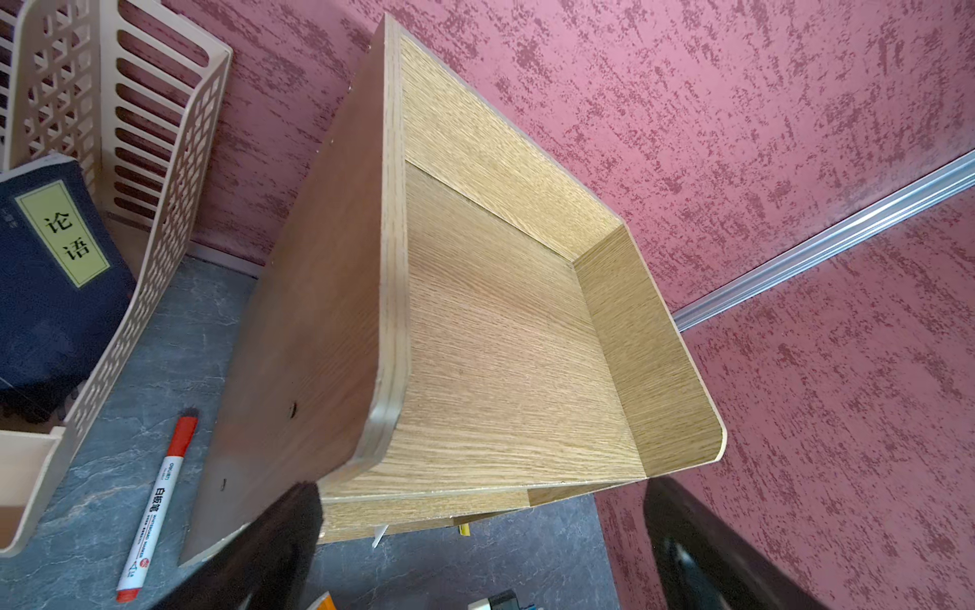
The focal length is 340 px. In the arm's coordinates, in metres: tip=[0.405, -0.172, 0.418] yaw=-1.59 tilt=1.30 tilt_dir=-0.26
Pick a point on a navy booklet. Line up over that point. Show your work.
Navy booklet: pixel (86, 272)
Where the gripper would land: (350, 544)
Error right in the picture ≈ -0.204 m
Error up in the picture ≈ 0.202 m
Picture right, in the arm's axes = (cos(yaw), sin(yaw)) = (cos(-1.59), sin(-1.59)) = (-0.019, -1.000)
Picture up, in the arm's axes = (-sin(yaw), cos(yaw)) = (1.000, -0.019)
Move = error right × picture right + error up × picture up = -0.204 × (-0.019, -1.000) + 0.202 × (1.000, -0.019) = (0.206, 0.200) m
Target = tip + move = (0.405, -0.172) + (0.206, 0.200) = (0.611, 0.028) m
Length of the move = √(0.206² + 0.200²) = 0.287 m
Lined up before the move (within 0.02 m)? 0.287 ≥ 0.02, so no
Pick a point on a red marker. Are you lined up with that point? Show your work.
Red marker: pixel (147, 537)
Where the gripper would land: (350, 544)
Error right in the picture ≈ -0.063 m
Error up in the picture ≈ 0.036 m
Picture right, in the arm's axes = (cos(yaw), sin(yaw)) = (cos(-1.59), sin(-1.59)) = (-0.019, -1.000)
Picture up, in the arm's axes = (-sin(yaw), cos(yaw)) = (1.000, -0.019)
Move = error right × picture right + error up × picture up = -0.063 × (-0.019, -1.000) + 0.036 × (1.000, -0.019) = (0.037, 0.062) m
Target = tip + move = (0.405, -0.172) + (0.037, 0.062) = (0.442, -0.110) m
Length of the move = √(0.037² + 0.062²) = 0.072 m
Lined up (within 0.02 m)? 0.072 ≥ 0.02, so no
